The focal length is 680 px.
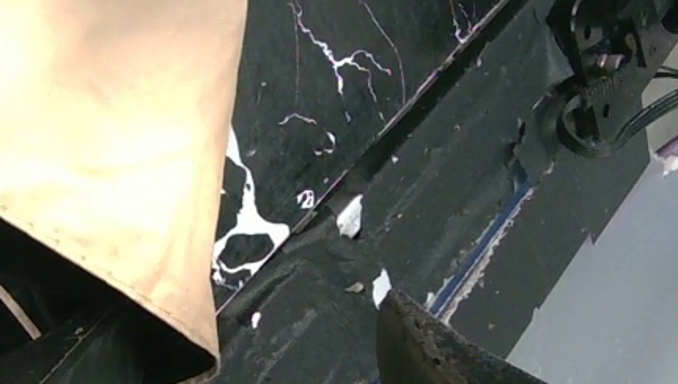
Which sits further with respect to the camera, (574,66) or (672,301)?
(672,301)

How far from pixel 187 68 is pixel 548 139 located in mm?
190

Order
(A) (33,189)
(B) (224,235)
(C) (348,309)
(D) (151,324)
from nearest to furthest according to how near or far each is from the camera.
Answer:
1. (A) (33,189)
2. (D) (151,324)
3. (B) (224,235)
4. (C) (348,309)

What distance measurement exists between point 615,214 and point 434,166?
5.87 inches

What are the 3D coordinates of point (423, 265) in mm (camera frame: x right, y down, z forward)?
(30, 26, 247)

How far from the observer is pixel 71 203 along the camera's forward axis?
0.12 m

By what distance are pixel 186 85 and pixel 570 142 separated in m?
0.20

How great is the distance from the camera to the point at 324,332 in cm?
21.7

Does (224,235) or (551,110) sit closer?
(224,235)

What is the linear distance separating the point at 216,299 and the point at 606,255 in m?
0.23

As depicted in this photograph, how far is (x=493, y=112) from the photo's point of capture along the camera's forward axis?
26.3 cm

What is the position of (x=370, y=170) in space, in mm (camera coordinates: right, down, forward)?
(9, -7, 220)

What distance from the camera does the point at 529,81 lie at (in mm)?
277

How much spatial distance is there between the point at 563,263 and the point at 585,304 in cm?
3.8

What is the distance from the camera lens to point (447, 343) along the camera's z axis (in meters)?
0.11

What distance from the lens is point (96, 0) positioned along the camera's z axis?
0.13m

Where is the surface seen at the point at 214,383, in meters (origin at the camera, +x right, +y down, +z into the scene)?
(-0.035, 0.054, 0.188)

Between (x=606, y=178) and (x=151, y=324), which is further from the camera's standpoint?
(x=606, y=178)

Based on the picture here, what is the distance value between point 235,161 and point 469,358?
0.09 m

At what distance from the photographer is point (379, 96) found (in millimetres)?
217

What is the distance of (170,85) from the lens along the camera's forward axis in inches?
5.57

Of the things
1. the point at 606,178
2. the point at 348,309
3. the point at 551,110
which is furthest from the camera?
the point at 606,178

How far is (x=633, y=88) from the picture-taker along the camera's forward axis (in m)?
0.32
